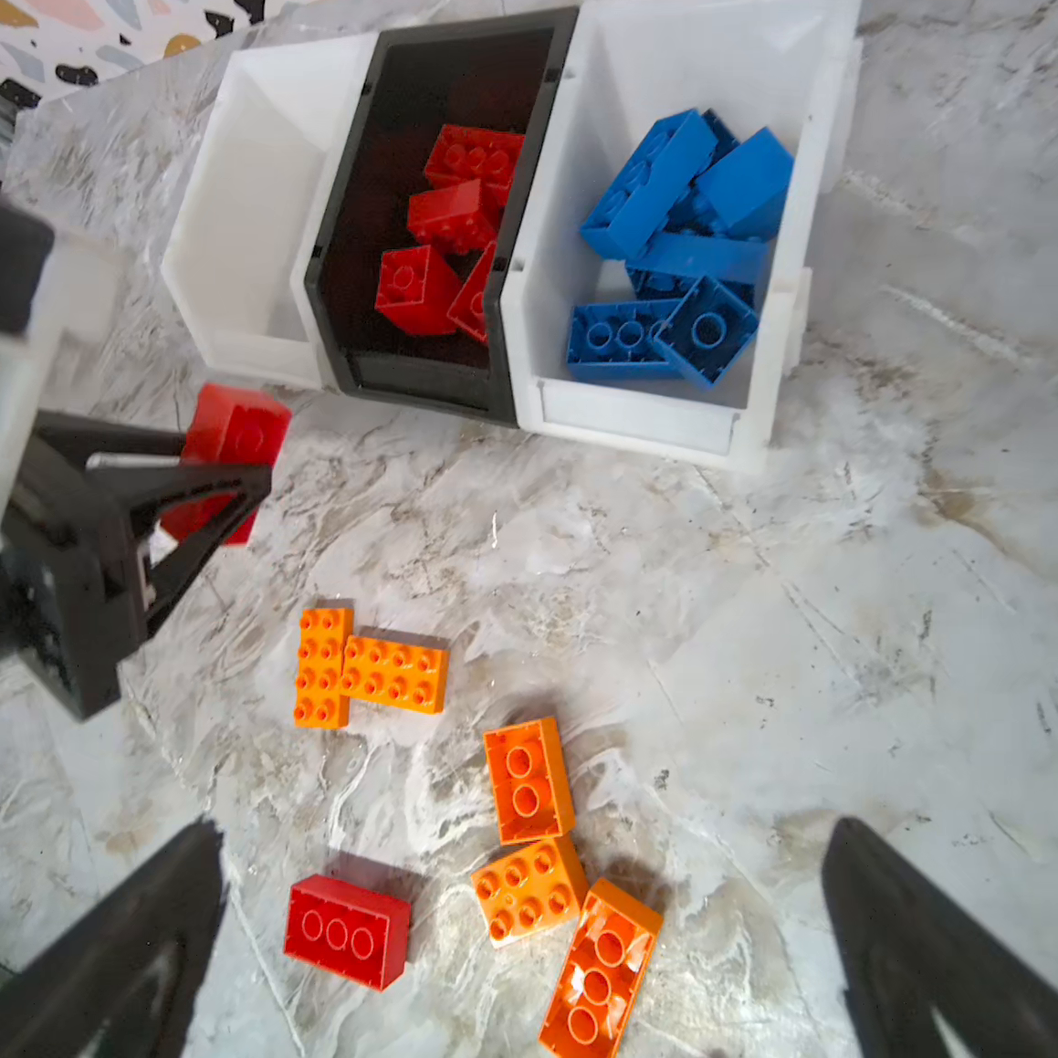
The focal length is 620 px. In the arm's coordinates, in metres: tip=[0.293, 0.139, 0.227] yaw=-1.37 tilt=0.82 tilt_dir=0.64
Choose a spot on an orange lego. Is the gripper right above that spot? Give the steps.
Orange lego: at (619, 930)
Spot straight below the gripper: (710, 738)
Offset right in the image ≈ -0.040 m
Offset up in the image ≈ -0.072 m
Image right, in the arm's axes = (cos(yaw), sin(yaw)) = (cos(-1.37), sin(-1.37)) = (0.199, -0.980)
Image up, in the arm's axes = (-sin(yaw), cos(yaw)) = (0.980, 0.199)
Move = offset right * image right + offset up * image up = -0.040 * (0.199, -0.980) + (-0.072) * (0.980, 0.199) = (-0.079, 0.025) m
Goal = tip + move = (0.293, 0.139) + (-0.079, 0.025) = (0.214, 0.164) m
Distance to move = sqrt((-0.079)^2 + 0.025^2) = 0.083 m
Lined up (within 0.02 m)? 0.083 >= 0.02, so no
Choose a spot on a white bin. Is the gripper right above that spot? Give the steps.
White bin: at (752, 51)
Spot straight below the gripper: (710, 738)
Offset right in the image ≈ 0.051 m
Offset up in the image ≈ 0.275 m
Image right, in the arm's axes = (cos(yaw), sin(yaw)) = (cos(-1.37), sin(-1.37)) = (0.199, -0.980)
Image up, in the arm's axes = (-sin(yaw), cos(yaw)) = (0.980, 0.199)
Move = offset right * image right + offset up * image up = 0.051 * (0.199, -0.980) + 0.275 * (0.980, 0.199) = (0.280, 0.005) m
Goal = tip + move = (0.293, 0.139) + (0.280, 0.005) = (0.573, 0.144) m
Distance to move = sqrt(0.280^2 + 0.005^2) = 0.280 m
Lined up (within 0.02 m)? 0.280 >= 0.02, so no
